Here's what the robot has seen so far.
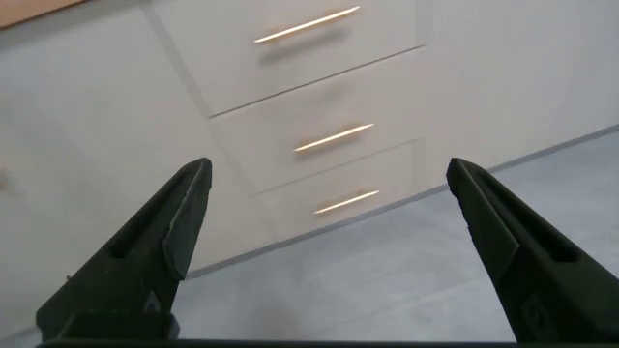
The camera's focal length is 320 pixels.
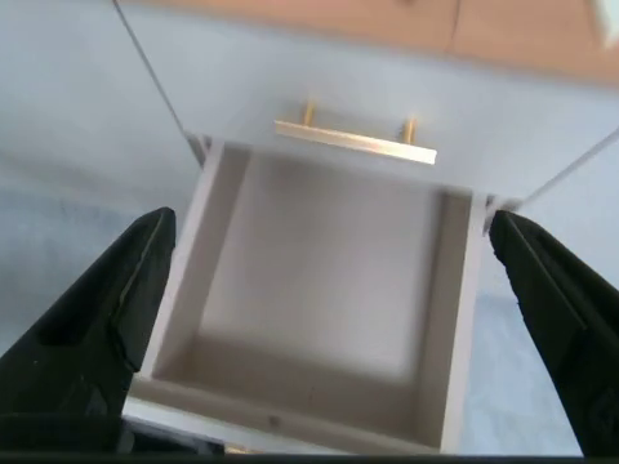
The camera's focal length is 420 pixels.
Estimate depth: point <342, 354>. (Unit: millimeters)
580 mm.

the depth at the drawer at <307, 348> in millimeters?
584 mm.

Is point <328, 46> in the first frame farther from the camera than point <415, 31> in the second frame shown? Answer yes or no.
Yes.

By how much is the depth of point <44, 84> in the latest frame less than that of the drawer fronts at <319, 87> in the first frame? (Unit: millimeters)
175 mm.

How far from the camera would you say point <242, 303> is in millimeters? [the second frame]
597 mm.

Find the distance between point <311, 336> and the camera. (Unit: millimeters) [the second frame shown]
587 mm.

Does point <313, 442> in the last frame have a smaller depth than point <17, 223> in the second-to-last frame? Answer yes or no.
Yes.

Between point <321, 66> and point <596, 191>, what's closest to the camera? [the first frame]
Point <321, 66>.

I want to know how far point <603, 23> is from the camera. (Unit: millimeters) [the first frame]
656 mm.

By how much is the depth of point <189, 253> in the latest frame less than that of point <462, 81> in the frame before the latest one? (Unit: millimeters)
189 mm.

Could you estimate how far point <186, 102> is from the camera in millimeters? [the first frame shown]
515 mm.

